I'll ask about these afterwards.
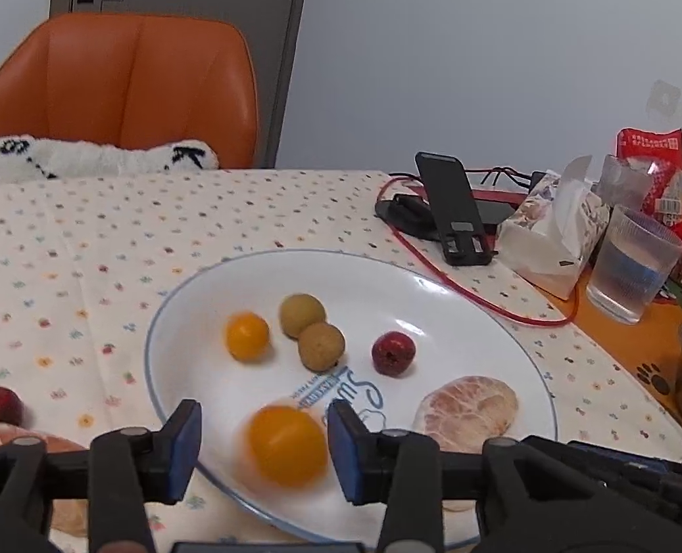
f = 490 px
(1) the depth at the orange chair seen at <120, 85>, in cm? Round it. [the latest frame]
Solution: The camera depth at the orange chair seen at <120, 85> is 71 cm.
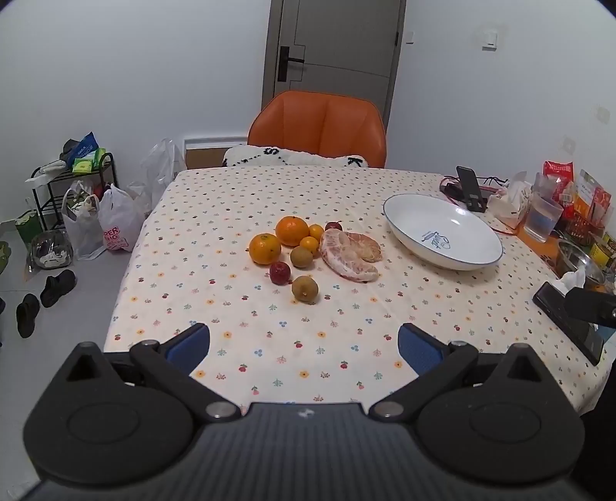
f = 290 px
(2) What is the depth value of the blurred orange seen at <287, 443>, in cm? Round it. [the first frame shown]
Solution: In camera coordinates, the blurred orange seen at <287, 443> has a depth of 18 cm.
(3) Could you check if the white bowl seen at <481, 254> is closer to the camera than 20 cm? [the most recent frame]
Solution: Nope.
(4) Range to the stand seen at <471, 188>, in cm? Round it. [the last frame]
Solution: The stand seen at <471, 188> appears at a camera distance of 59 cm.
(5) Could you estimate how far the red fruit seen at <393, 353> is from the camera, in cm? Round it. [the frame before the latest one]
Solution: The image puts the red fruit seen at <393, 353> at a depth of 27 cm.
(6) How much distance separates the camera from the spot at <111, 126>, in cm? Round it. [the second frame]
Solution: Along the camera's viewing axis, the spot at <111, 126> is 139 cm out.
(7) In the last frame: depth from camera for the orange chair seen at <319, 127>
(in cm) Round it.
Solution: The z-distance from the camera to the orange chair seen at <319, 127> is 95 cm.
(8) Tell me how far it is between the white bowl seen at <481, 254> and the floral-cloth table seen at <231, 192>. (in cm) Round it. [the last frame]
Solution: As the crow flies, the white bowl seen at <481, 254> to the floral-cloth table seen at <231, 192> is 45 cm.
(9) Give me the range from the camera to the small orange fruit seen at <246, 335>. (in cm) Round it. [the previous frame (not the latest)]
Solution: The image puts the small orange fruit seen at <246, 335> at a depth of 25 cm.
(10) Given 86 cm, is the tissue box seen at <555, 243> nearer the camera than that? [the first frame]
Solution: Yep.
